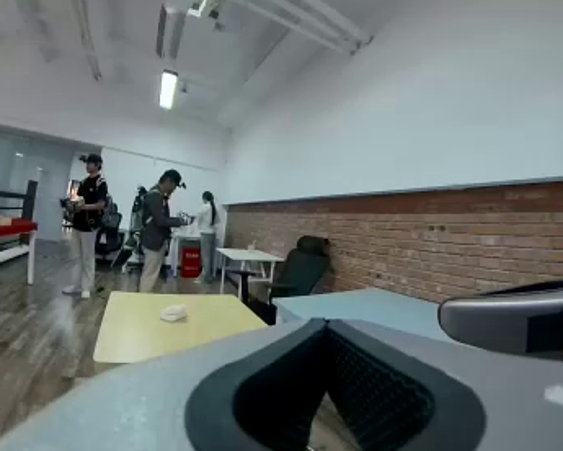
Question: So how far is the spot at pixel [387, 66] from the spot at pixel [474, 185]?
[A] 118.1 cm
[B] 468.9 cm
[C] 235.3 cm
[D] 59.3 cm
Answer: A

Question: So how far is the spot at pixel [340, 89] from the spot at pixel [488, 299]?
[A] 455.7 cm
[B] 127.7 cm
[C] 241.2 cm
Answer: C

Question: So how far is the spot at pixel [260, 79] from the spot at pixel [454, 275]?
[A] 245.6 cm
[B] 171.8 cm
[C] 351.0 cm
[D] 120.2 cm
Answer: C

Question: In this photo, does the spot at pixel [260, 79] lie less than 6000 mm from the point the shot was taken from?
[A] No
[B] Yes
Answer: B

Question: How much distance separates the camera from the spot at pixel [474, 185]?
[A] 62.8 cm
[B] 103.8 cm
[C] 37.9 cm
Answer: B

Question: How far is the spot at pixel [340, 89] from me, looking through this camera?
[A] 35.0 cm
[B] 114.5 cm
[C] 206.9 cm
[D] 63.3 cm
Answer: C

